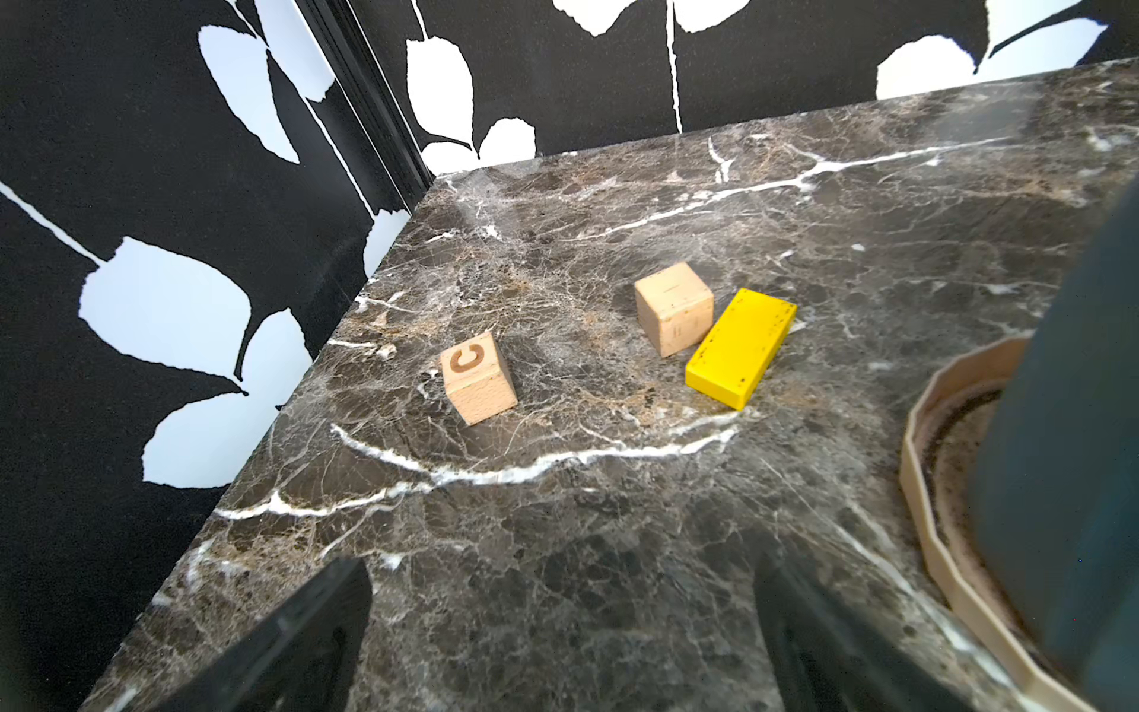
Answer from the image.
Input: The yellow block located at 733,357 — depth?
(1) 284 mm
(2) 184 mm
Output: (2)
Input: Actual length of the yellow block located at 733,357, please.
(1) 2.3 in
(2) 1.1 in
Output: (1)
